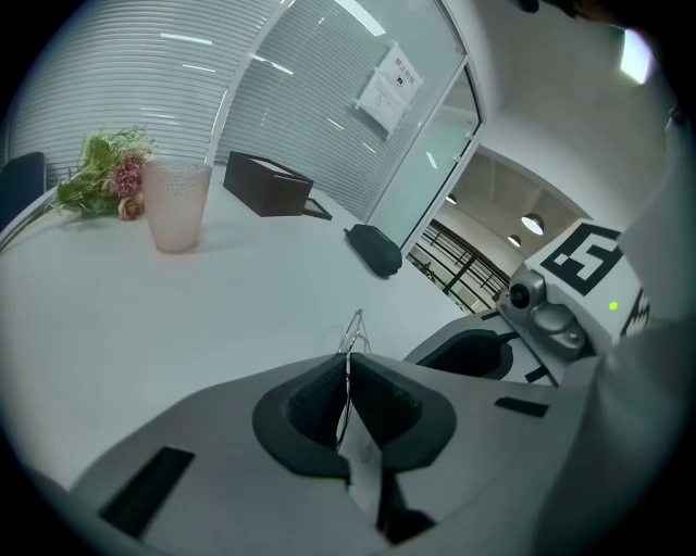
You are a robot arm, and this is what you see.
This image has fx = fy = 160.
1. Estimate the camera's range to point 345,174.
about 0.895 metres
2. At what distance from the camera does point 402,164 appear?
about 1.066 metres
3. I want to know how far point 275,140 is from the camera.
about 0.566 metres
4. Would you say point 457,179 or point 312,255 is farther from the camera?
point 457,179
